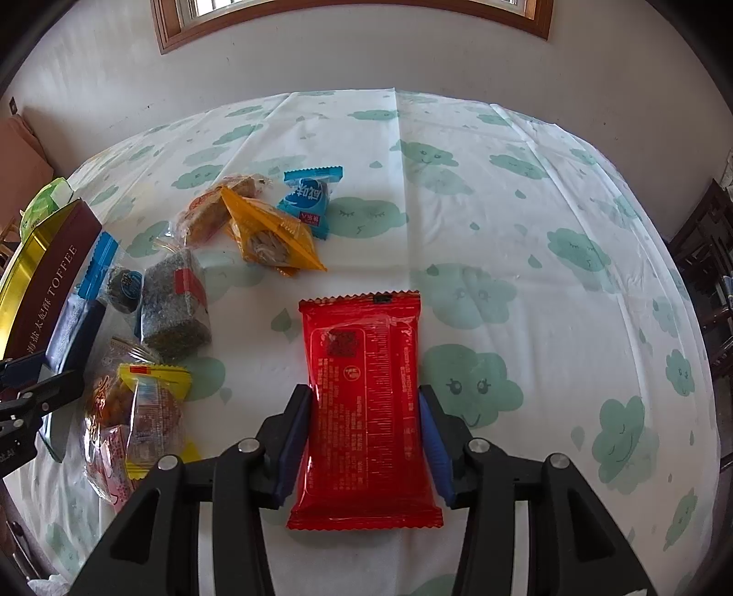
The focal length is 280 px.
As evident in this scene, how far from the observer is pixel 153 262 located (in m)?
0.176

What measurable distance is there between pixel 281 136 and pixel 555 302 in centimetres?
31.4

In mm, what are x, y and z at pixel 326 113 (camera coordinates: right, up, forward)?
(-45, 270, 300)

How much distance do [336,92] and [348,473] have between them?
1.650 feet

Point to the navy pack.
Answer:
(66, 328)

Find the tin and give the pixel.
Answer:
[51, 284]

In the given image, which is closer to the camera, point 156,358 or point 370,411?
point 370,411

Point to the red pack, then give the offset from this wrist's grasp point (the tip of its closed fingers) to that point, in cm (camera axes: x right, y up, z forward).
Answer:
(367,394), offset (0.1, 0.5, -1.9)

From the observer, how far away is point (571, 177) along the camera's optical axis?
23.9cm

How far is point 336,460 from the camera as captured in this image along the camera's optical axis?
0.323 feet

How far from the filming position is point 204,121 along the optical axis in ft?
1.108

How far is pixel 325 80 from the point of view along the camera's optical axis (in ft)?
2.583

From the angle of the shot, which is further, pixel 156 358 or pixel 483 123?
pixel 483 123

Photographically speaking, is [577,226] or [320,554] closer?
[320,554]

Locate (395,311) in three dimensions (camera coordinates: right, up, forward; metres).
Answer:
(0.016, 0.003, 0.131)

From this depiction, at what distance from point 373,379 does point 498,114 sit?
0.462m

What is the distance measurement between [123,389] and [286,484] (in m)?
0.115

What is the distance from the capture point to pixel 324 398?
0.111 m

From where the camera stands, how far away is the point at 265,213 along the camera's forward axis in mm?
130

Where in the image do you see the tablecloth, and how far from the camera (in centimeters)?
[504,184], 21.6 centimeters

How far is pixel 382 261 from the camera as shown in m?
0.168
